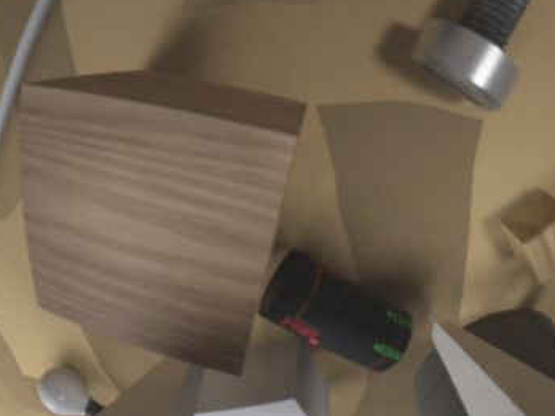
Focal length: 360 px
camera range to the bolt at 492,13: 7.3 cm
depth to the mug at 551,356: 10.0 cm
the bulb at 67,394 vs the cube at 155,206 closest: The cube
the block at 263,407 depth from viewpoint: 11.6 cm
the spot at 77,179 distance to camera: 6.4 cm
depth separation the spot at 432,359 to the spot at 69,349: 3.2 cm
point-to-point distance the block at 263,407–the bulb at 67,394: 12.2 cm
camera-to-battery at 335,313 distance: 10.9 cm
